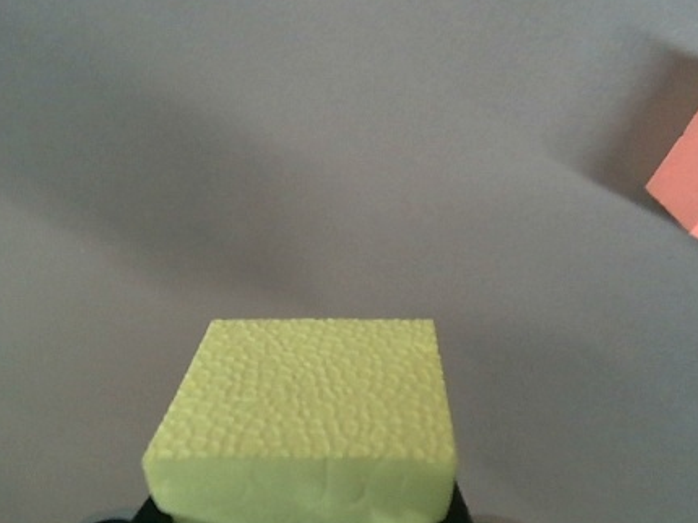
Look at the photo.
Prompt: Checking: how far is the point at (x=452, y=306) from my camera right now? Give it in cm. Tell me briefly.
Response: Around 30.7 cm.

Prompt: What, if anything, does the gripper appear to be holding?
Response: The gripper appears to be holding a yellow block with a bumpy texture.

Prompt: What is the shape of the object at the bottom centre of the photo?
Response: It is shaped like a rectangular block with flat faces.

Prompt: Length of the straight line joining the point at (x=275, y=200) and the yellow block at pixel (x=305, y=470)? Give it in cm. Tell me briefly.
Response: It's about 19.7 cm.

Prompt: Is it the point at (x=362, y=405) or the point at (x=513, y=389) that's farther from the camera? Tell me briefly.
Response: The point at (x=513, y=389).

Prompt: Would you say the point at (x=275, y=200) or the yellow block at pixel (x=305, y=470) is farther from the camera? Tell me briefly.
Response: It would be the point at (x=275, y=200).

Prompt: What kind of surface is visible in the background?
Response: A plain, smooth grey surface

